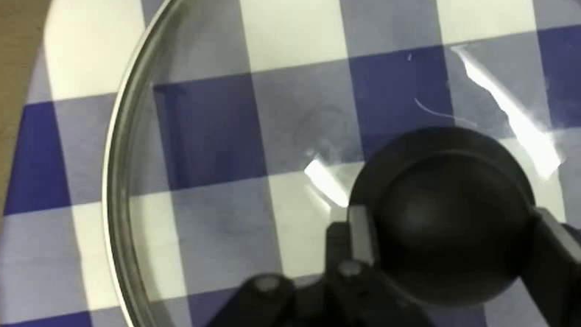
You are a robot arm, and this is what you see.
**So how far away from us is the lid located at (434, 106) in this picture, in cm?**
Somewhere near 23 centimetres.

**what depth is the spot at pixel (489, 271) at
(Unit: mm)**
150 millimetres from the camera.

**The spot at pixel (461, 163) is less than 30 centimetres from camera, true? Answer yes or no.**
yes

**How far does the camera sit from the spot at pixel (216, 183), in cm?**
It's roughly 24 centimetres from the lens.

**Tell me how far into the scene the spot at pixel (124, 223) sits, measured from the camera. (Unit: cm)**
About 22 centimetres.

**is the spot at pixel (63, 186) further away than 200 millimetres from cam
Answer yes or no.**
yes

